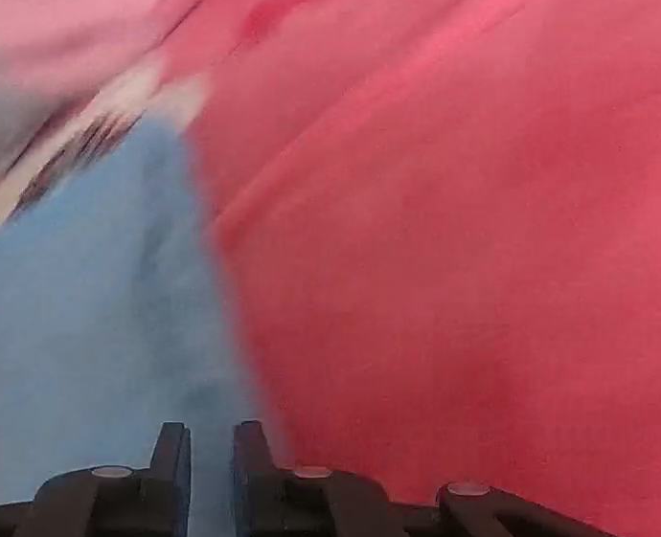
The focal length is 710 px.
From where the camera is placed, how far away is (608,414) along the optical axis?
13.4 cm

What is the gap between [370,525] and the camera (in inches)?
3.31

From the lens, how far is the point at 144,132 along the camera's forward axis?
0.381 meters

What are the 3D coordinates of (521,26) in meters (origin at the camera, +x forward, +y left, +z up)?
(0.251, -0.074, 0.089)

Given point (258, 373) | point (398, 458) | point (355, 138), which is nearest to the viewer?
point (398, 458)

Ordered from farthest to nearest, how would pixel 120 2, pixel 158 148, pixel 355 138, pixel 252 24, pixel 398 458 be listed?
pixel 120 2, pixel 252 24, pixel 158 148, pixel 355 138, pixel 398 458

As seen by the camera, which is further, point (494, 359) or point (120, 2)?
point (120, 2)

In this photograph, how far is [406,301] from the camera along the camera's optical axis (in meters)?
0.189

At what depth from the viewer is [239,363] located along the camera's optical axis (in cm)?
20.5

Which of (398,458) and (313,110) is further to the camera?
(313,110)

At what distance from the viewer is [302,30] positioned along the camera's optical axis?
38.4 centimetres

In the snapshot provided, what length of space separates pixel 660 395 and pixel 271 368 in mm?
107

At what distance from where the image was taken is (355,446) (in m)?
0.163

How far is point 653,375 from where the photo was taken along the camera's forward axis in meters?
0.134

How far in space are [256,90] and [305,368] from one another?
0.678ft

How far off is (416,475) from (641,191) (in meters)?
0.088

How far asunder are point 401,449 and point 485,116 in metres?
0.117

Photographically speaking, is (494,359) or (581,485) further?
(494,359)

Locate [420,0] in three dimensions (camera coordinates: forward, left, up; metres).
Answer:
(0.318, -0.045, 0.124)

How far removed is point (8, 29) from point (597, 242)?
0.463 m

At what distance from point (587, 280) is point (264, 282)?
0.353 feet

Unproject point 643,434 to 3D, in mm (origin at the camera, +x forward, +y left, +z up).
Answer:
(127, -61, -31)

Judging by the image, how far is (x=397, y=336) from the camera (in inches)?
7.14
